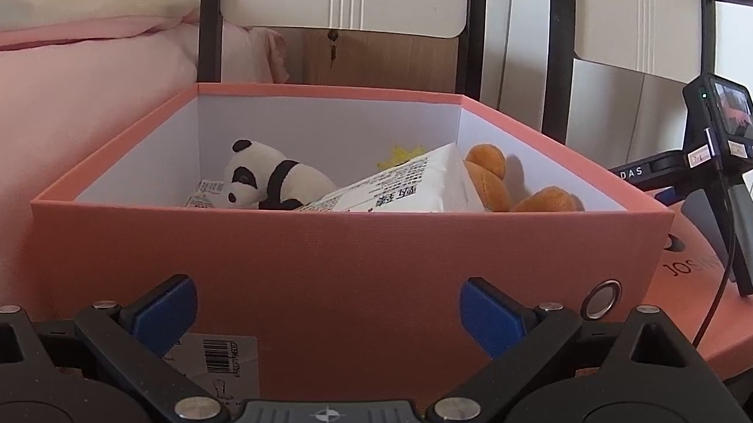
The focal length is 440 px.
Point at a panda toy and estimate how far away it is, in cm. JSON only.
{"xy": [261, 177], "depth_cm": 38.2}
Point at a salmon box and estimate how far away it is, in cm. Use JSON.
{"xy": [337, 305], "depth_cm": 16.7}
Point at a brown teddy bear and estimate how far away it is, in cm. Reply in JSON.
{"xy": [484, 161], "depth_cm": 33.6}
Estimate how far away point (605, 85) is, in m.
0.853
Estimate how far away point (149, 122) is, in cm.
30.0
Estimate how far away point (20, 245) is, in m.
0.162
